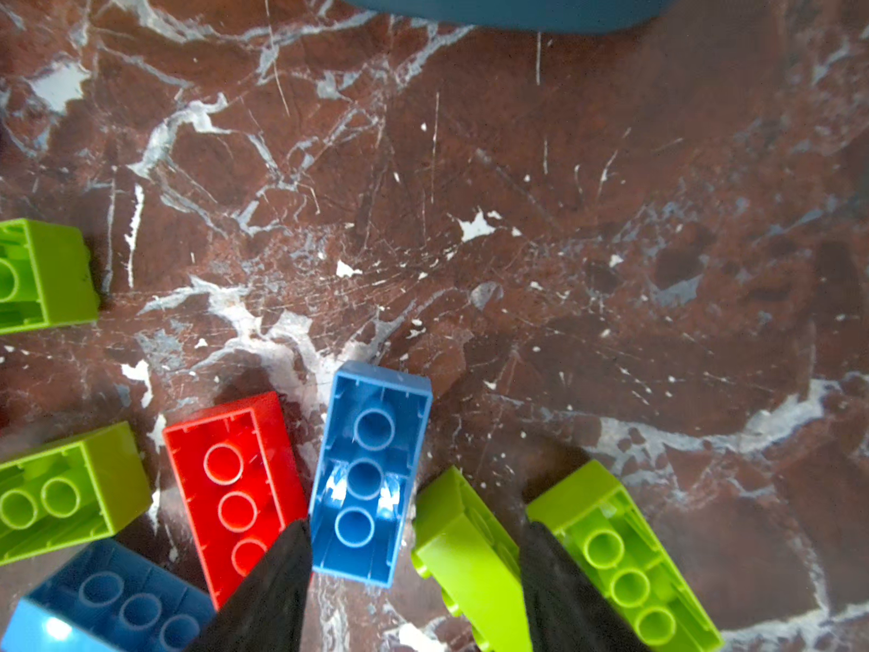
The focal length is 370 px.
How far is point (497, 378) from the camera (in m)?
0.138
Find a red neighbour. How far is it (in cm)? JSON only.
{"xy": [230, 485], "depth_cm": 13.2}
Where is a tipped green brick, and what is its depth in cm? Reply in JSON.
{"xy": [467, 559], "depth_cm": 11.4}
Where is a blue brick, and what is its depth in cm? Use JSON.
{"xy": [372, 473], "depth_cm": 12.5}
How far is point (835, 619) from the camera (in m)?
0.145
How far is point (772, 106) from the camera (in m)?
0.127
